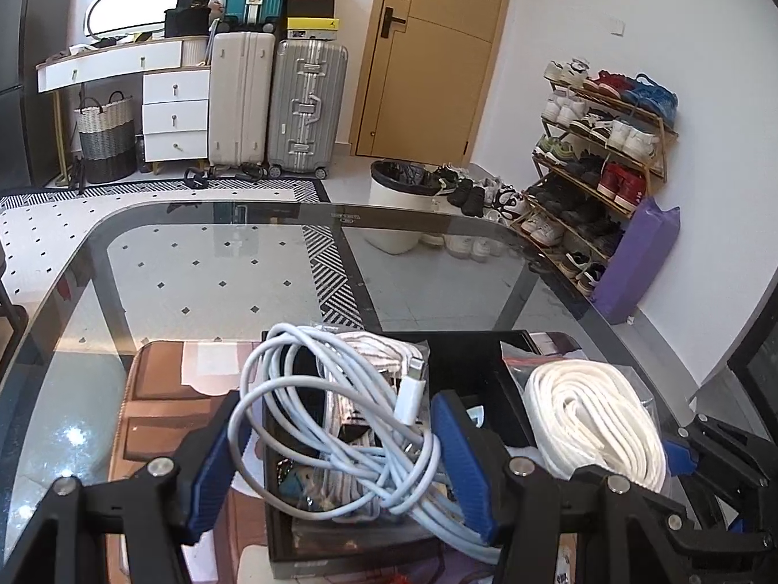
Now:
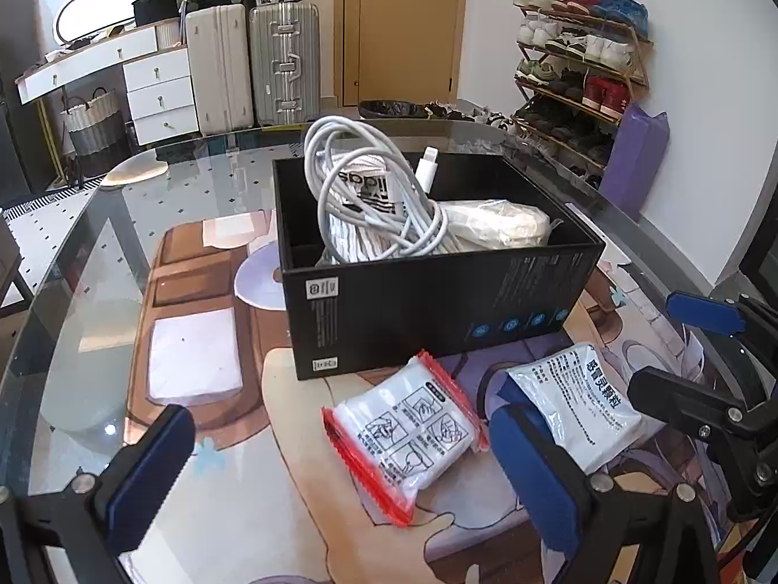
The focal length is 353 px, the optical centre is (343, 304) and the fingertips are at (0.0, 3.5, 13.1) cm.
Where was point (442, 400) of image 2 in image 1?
out of view
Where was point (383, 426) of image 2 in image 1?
out of view
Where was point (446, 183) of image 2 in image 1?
[443, 354]
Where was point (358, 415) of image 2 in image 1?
out of view
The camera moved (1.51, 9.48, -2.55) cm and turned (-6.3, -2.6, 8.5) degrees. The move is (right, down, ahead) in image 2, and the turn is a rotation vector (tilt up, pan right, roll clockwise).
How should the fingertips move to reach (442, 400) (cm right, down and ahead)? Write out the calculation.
Same point in image 1: out of view, so can't triangulate
Depth by eye ≈ 14.9 cm
Right of the camera ≈ 4.4 cm
Down from the camera ≈ 4.3 cm
Offset = (right, down, depth) - fingertips = (4.4, 4.3, 14.9) - (0.0, 3.5, 13.1) = (4.4, 0.8, 1.8) cm
If I closed now, would that point be between the fingertips? no
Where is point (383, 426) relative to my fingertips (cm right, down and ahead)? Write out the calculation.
Same point in image 1: out of view, so can't triangulate
Depth by eye ≈ 14.1 cm
Right of the camera ≈ 1.7 cm
Down from the camera ≈ 5.1 cm
Offset = (right, down, depth) - fingertips = (1.7, 5.1, 14.1) - (0.0, 3.5, 13.1) = (1.7, 1.6, 1.0) cm
If I closed now, would that point be between the fingertips? no
